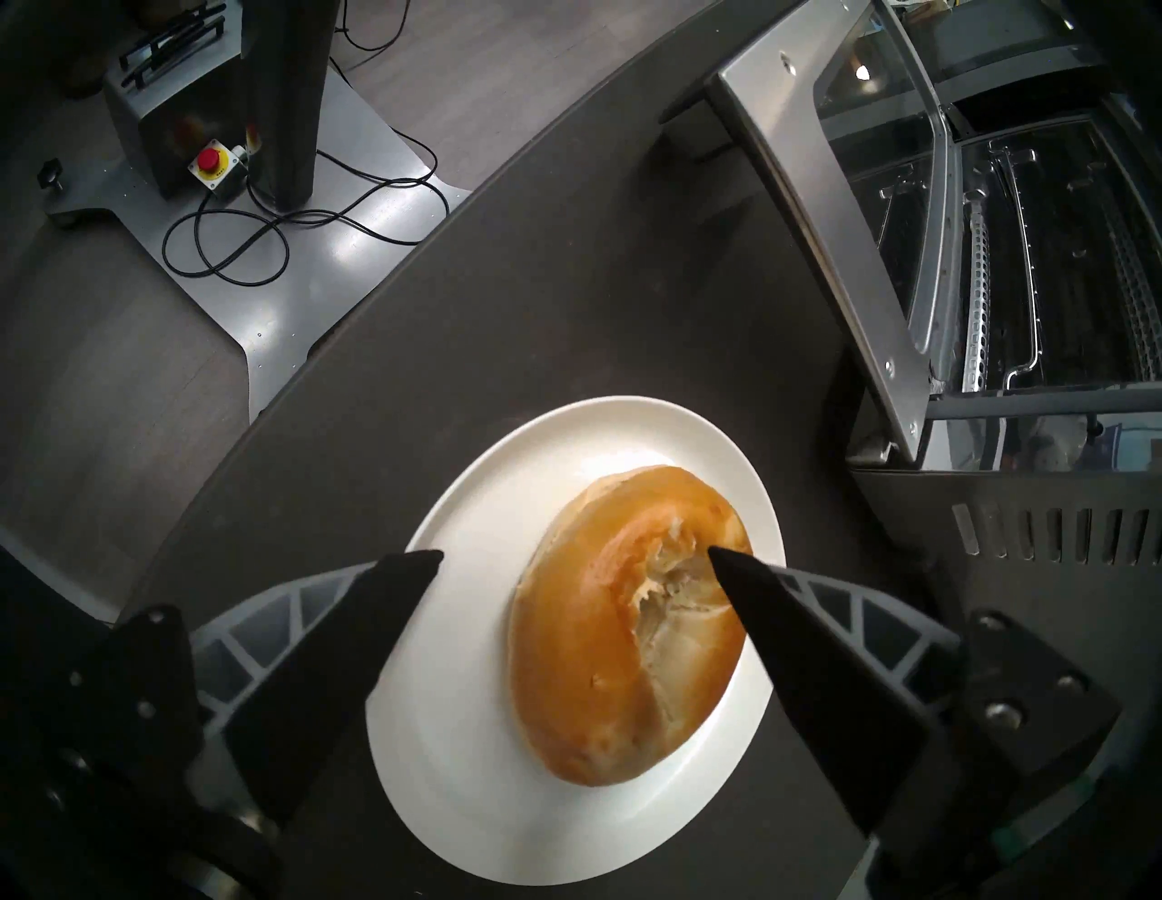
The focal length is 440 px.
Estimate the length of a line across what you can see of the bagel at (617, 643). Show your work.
Real size ≈ 10.1 cm
Opposite edges: (547, 768), (707, 485)
Size in the image = √((707 - 547)² + (768 - 485)²) = 325 px
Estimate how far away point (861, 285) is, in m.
0.157
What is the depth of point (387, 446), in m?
0.130
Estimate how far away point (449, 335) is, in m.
0.142
